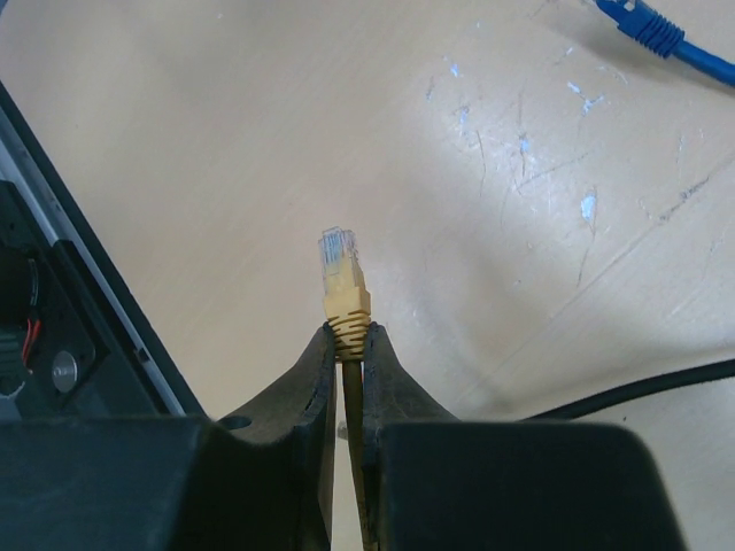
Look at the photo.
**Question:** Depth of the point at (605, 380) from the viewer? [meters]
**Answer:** 0.182 metres

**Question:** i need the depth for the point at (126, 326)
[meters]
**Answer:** 0.314 metres

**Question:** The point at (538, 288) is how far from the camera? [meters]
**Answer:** 0.195 metres

